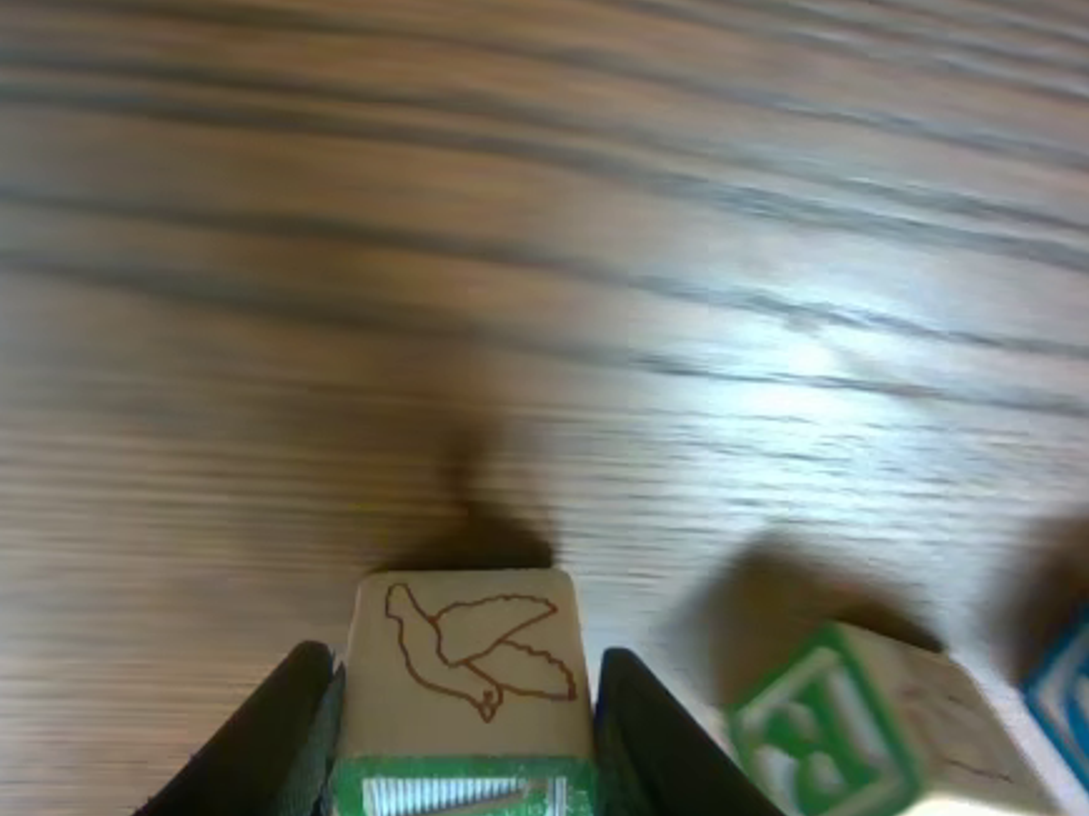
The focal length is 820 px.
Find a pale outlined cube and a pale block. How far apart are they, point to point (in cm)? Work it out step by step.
Pale outlined cube: pixel (877, 752), depth ≈ 11.2 cm
Pale block: pixel (464, 769), depth ≈ 8.2 cm
Offset in the image plane ≈ 5.9 cm
Depth offset = 11.2 - 8.2 = 3.0 cm
Distance = sqrt(offset in the image plane^2 + depth offset^2) = sqrt(5.9^2 + 3.0^2) = 6.6 cm
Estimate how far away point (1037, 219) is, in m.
0.092
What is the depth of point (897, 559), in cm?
12.4
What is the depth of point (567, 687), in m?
0.089
